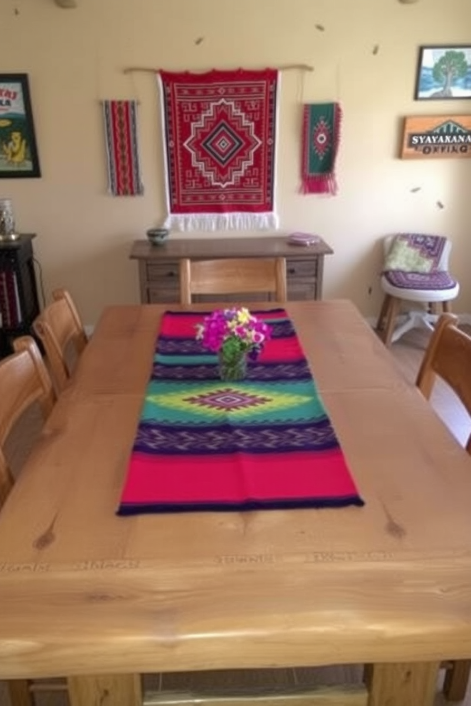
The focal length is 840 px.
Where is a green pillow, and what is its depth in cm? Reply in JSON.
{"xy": [407, 257], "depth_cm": 472.2}
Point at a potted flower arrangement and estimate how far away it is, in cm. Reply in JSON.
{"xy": [233, 339], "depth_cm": 273.9}
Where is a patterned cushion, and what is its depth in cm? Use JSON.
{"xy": [420, 280], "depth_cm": 452.0}
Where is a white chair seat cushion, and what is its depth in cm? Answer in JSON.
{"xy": [419, 286], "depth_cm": 446.9}
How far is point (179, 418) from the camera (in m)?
2.633
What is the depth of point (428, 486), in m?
2.397
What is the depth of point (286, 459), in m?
2.479
